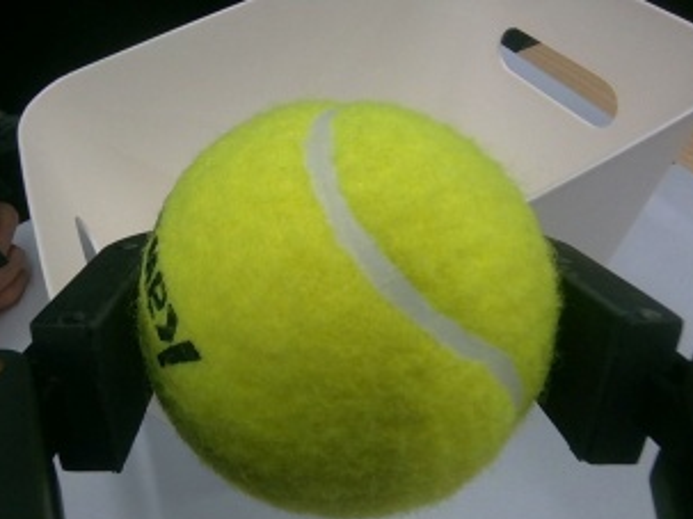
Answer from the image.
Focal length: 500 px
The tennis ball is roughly 0.06 m across.
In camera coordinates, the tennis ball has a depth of 0.06 m.
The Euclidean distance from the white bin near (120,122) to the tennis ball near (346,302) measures 0.24 m.
